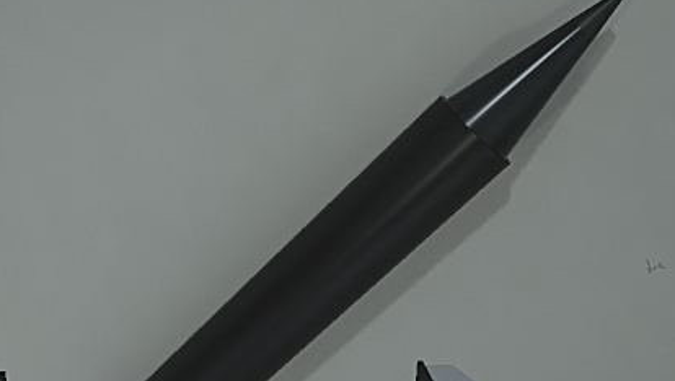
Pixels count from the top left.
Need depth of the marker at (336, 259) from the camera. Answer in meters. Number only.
0.152

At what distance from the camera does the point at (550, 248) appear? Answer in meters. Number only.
0.166

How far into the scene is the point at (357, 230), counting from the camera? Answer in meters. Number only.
0.151

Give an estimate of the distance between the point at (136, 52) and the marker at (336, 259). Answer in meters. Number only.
0.059

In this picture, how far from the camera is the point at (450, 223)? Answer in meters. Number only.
0.167

